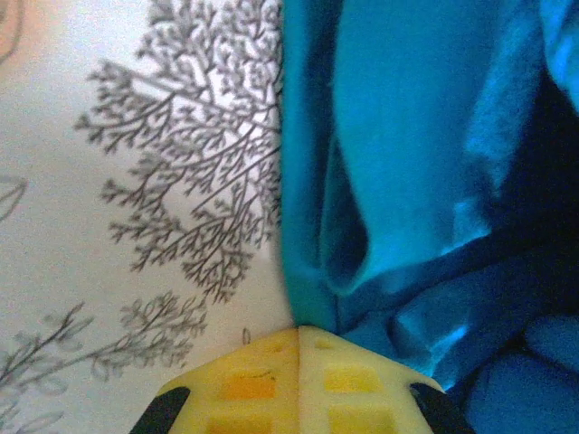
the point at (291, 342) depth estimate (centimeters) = 8
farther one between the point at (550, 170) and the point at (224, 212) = point at (550, 170)
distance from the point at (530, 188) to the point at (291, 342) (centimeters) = 9
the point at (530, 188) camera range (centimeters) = 11
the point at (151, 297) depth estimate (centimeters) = 7
